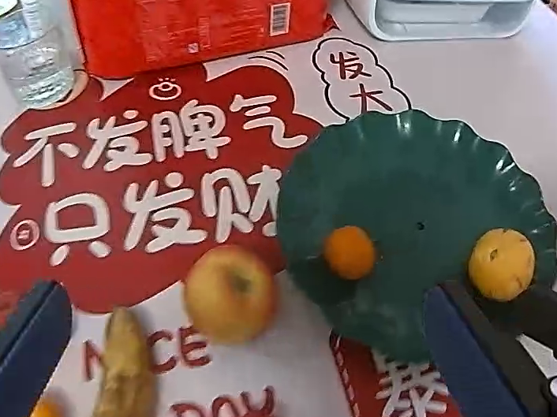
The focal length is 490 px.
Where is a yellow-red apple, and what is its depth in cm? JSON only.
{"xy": [230, 294], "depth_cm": 29.6}
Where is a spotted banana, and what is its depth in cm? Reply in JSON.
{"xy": [112, 411], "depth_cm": 26.3}
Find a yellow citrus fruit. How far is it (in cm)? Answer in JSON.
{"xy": [502, 261], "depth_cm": 30.6}
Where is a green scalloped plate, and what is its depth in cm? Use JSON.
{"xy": [410, 174], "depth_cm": 41.3}
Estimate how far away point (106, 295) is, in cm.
35.3
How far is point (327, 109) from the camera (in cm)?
48.6
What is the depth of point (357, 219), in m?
0.385
